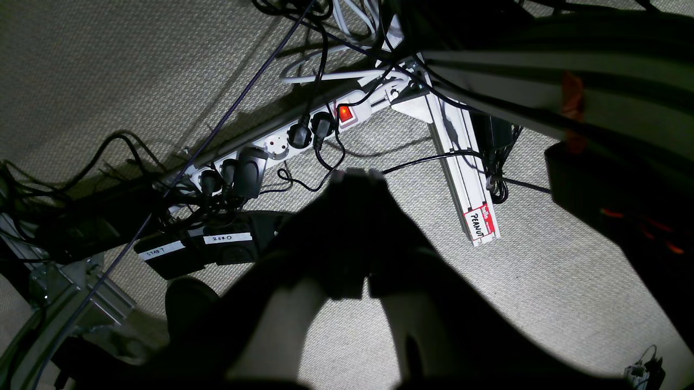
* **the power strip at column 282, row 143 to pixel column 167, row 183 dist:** 8.4 in
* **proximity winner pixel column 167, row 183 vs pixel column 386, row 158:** pixel column 167, row 183
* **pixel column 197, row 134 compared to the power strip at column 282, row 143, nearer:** the power strip at column 282, row 143
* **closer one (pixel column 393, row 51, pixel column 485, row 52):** pixel column 485, row 52
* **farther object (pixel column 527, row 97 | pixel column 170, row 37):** pixel column 170, row 37
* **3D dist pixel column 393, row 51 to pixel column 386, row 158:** 8.2 in
